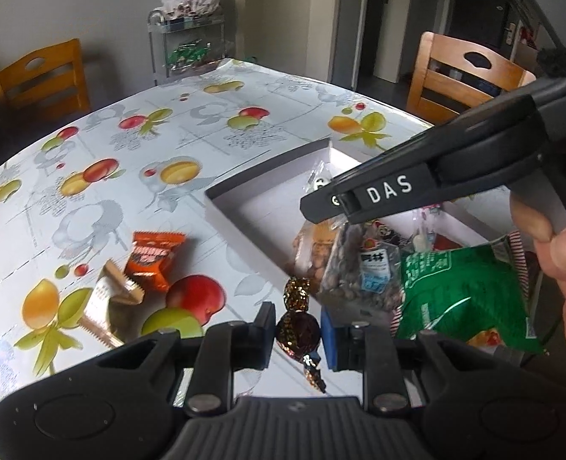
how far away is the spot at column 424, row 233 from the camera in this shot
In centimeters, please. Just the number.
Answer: 30.3
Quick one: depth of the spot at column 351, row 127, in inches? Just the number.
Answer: 19.9
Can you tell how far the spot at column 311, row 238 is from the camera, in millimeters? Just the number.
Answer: 266
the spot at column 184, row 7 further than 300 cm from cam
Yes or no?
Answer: No
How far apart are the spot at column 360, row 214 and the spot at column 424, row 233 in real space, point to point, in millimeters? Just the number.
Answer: 215
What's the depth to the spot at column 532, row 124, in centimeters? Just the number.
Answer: 6.6
